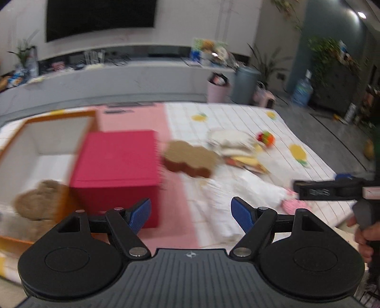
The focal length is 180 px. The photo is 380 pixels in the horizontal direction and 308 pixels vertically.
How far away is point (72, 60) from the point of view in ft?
4.518

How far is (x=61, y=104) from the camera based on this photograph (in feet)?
4.514

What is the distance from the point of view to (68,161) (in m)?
0.348

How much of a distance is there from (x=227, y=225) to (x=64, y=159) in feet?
1.279

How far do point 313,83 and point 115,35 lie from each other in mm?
2766

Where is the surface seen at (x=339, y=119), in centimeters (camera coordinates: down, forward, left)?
(-68.2, 231.2, -263.9)

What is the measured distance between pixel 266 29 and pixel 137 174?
2.348 metres

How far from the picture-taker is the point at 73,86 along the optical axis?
4.478 ft

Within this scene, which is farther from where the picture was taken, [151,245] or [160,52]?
[160,52]

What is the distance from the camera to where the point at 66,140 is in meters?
0.342

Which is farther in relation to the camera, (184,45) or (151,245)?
(184,45)

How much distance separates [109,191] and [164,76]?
1628 millimetres

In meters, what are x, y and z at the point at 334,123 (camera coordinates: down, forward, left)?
(-0.532, 2.075, -2.232)

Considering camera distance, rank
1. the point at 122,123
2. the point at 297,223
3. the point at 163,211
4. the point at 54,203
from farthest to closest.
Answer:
the point at 122,123, the point at 163,211, the point at 54,203, the point at 297,223

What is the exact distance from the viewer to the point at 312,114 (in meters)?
2.056

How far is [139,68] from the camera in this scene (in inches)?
57.74

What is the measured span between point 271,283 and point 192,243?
244 mm

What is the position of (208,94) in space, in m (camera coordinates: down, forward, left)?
(-0.574, 1.543, -0.152)

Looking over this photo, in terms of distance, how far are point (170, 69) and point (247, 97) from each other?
819 mm

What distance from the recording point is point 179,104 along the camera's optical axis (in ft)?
2.051

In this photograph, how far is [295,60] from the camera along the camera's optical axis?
195.8 centimetres

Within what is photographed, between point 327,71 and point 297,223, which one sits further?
point 327,71

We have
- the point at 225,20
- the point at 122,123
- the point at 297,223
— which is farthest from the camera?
the point at 225,20
